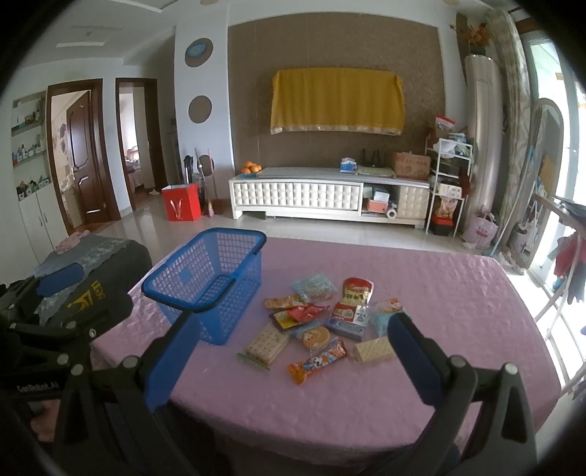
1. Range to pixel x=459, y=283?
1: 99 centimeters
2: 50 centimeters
2
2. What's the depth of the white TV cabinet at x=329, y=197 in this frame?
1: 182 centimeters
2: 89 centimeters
1
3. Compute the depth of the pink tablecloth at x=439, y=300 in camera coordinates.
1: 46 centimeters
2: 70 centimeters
1
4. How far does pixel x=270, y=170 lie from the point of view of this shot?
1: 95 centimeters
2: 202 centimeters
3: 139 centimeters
2
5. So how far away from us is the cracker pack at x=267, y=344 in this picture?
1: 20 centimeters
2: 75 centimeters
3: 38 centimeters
3
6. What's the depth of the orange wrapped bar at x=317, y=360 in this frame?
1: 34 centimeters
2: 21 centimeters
1
